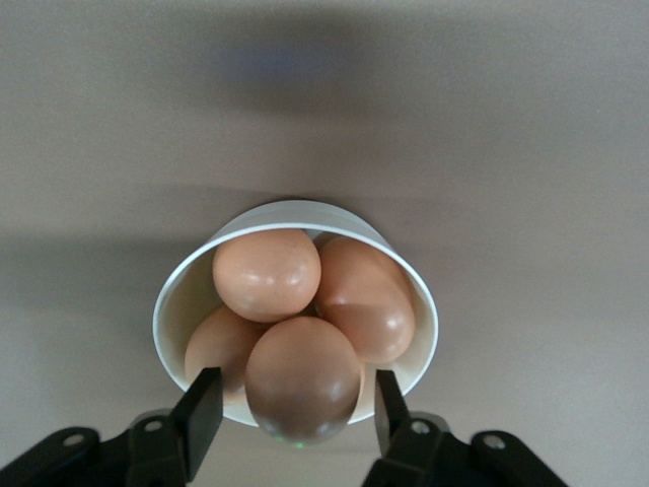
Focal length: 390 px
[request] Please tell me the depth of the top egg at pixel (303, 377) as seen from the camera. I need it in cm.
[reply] about 12.9 centimeters
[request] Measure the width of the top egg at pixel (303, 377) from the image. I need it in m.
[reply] about 0.041 meters
